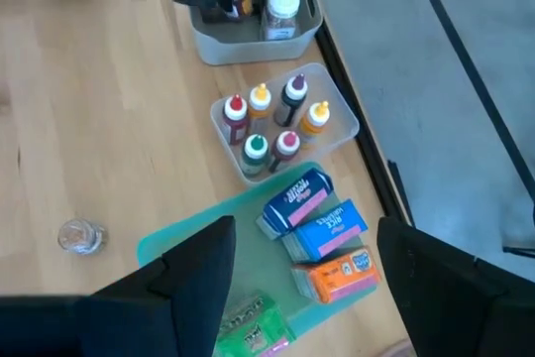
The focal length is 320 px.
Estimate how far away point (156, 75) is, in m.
0.496
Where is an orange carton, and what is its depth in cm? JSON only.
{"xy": [339, 273], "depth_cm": 34.0}
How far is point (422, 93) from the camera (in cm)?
161.0
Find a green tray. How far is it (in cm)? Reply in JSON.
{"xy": [250, 245], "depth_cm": 45.4}
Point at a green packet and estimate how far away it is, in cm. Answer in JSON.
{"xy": [252, 322], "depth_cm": 31.6}
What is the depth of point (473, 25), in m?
1.793
